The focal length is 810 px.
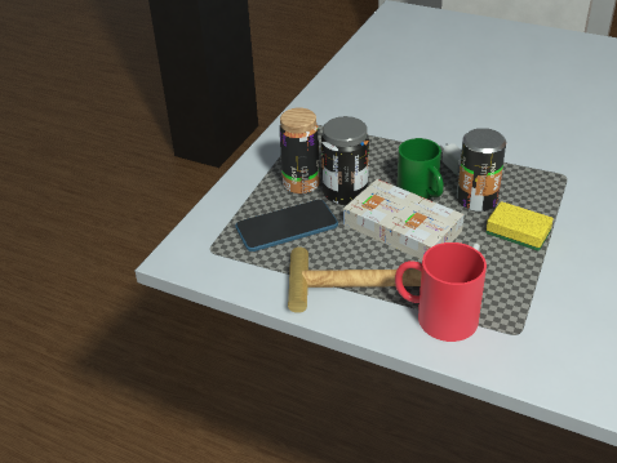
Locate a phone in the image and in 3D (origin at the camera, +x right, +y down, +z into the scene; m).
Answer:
[285, 225], at (-0.036, -0.010, 1.277)

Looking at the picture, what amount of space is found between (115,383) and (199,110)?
99.8 cm

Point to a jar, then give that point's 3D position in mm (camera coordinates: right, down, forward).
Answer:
(300,150), at (-13, -130, 1286)

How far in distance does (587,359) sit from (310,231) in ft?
1.462

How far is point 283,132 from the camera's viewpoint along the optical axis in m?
1.281

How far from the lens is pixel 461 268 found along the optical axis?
3.633 ft

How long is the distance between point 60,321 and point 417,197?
1366 millimetres

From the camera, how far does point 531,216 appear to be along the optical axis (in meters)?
1.243

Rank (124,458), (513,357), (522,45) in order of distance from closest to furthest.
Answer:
(513,357)
(522,45)
(124,458)

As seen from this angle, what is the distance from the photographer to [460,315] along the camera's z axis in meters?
1.060

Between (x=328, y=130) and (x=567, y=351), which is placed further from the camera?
(x=328, y=130)

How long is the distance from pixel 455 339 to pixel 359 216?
260 millimetres

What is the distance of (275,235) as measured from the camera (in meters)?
1.259

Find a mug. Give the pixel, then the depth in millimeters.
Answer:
[420, 173], 1292 millimeters

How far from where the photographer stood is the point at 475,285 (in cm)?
103.4

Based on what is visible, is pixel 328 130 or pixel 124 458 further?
pixel 124 458

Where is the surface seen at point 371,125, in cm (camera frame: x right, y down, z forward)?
(11.7, -19.7, 150.4)

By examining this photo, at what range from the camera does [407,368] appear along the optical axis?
3.540 feet

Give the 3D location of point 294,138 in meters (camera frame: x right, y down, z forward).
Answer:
(-0.021, -0.147, 1.272)

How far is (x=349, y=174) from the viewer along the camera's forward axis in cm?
127.7
